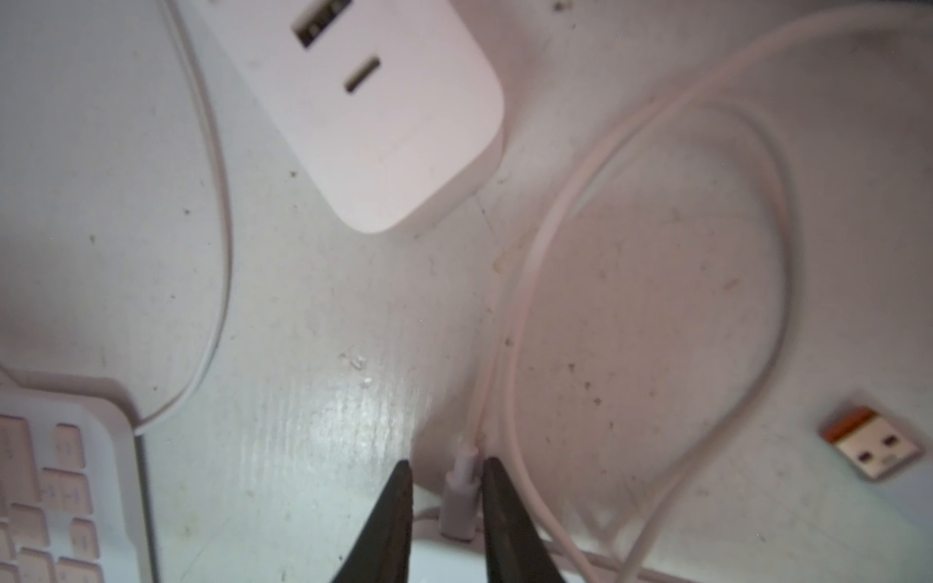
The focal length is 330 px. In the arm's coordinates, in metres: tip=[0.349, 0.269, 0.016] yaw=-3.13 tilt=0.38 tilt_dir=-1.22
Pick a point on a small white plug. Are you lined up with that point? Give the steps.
Small white plug: pixel (459, 497)
Where the gripper would land: (453, 475)
Error right in the image ~ 0.002 m
Error up in the image ~ -0.006 m
Image right, in the arm's axes = (cos(yaw), sin(yaw)) = (cos(-3.13), sin(-3.13)) = (-1.000, -0.012)
Image up, in the arm's axes = (-sin(yaw), cos(yaw)) = (0.012, -1.000)
Move = error right * image right + error up * image up = 0.002 * (-1.000, -0.012) + (-0.006) * (0.012, -1.000) = (-0.002, 0.006) m
Target = tip + move = (0.349, 0.269) + (-0.002, 0.006) = (0.347, 0.275) m
Distance to move = sqrt((-0.002)**2 + 0.006**2) = 0.006 m
Lined up (within 0.02 m)? 0.006 < 0.02, so yes
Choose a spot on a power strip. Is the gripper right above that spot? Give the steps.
Power strip: pixel (394, 141)
Where the gripper would land: (453, 475)
Error right in the image ~ -0.010 m
Error up in the image ~ 0.082 m
Image right, in the arm's axes = (cos(yaw), sin(yaw)) = (cos(-3.13), sin(-3.13)) = (-1.000, -0.012)
Image up, in the arm's axes = (-sin(yaw), cos(yaw)) = (0.012, -1.000)
Move = error right * image right + error up * image up = -0.010 * (-1.000, -0.012) + 0.082 * (0.012, -1.000) = (0.011, -0.082) m
Target = tip + move = (0.349, 0.269) + (0.011, -0.082) = (0.360, 0.187) m
Distance to move = sqrt(0.011**2 + (-0.082)**2) = 0.083 m
Lined up (within 0.02 m)? 0.083 >= 0.02, so no
